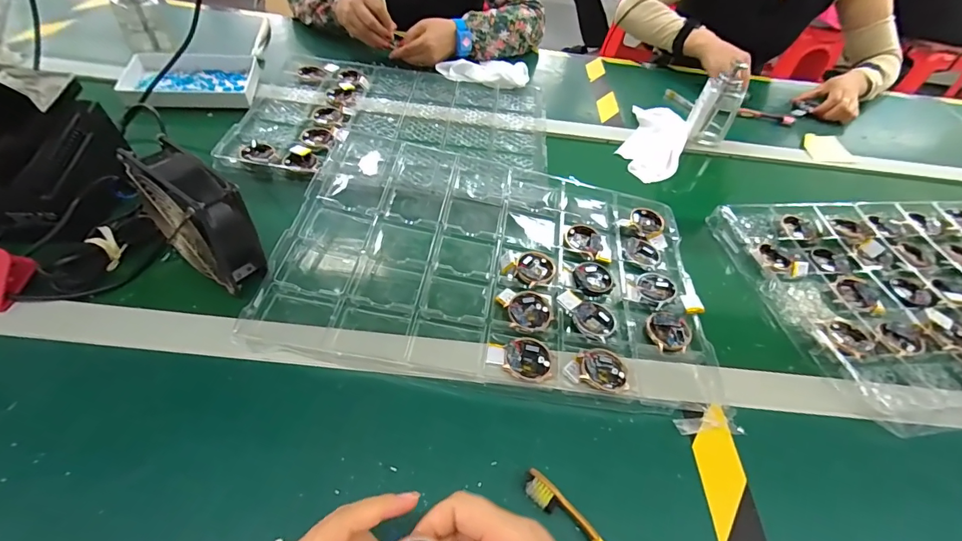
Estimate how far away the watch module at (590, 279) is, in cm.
48.4
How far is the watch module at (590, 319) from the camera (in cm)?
44.5
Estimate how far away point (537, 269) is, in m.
0.479
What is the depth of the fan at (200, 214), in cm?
41.1
